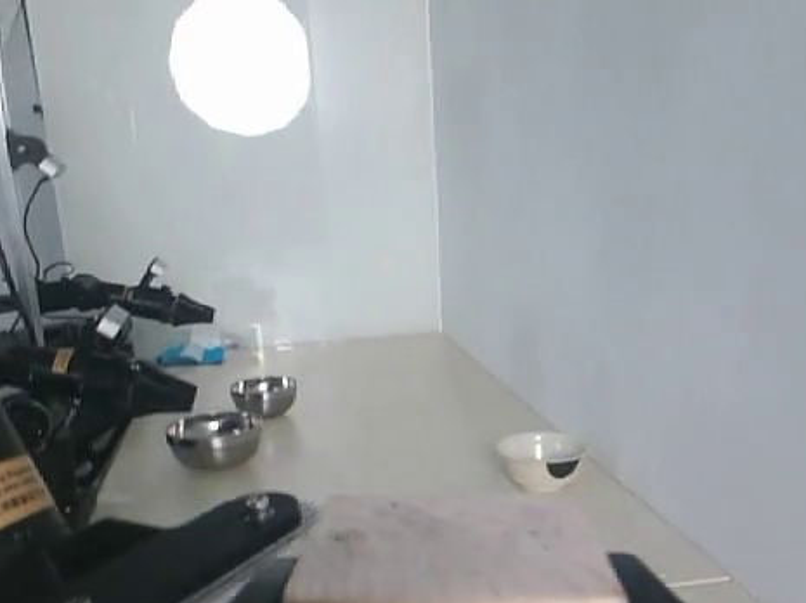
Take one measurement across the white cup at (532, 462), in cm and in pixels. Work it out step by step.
True size ≈ 10.6 cm
Edges: (503, 462), (581, 462)
Apparent size = 581 - 503 = 78 px
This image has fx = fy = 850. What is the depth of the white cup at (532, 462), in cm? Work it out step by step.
Distance from the camera = focal length × true size / apparent size = 850 × 10.6 / 78 = 115.5 cm
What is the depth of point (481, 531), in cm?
11.3
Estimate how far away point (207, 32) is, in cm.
190.8
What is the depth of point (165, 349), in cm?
203.9
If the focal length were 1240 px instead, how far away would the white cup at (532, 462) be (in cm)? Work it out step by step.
Distance from the camera = focal length × true size / apparent size = 1240 × 10.6 / 78 = 168.5 cm
